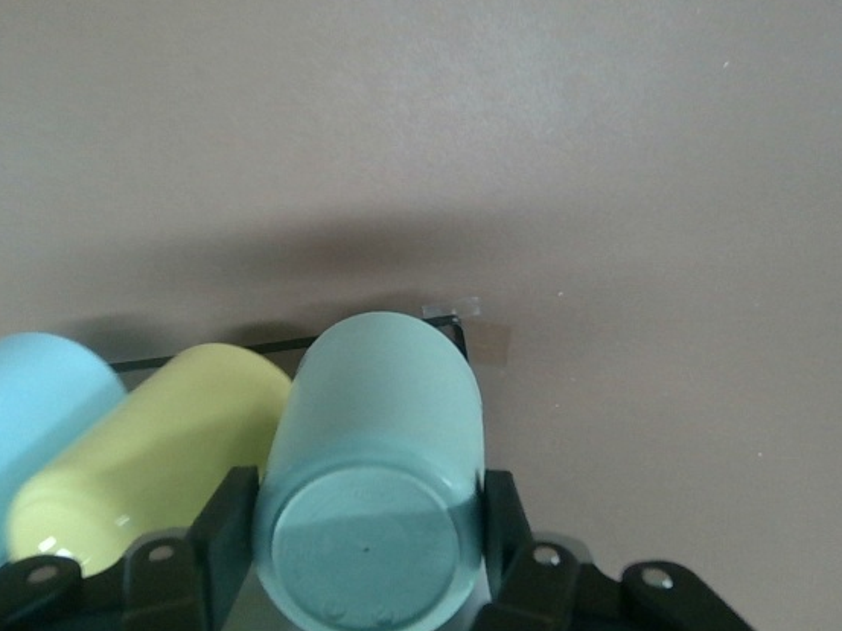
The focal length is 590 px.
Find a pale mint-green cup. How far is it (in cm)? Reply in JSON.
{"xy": [370, 503], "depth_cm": 13.4}
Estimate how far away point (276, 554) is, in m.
0.14
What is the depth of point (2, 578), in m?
0.10
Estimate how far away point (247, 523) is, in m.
0.14
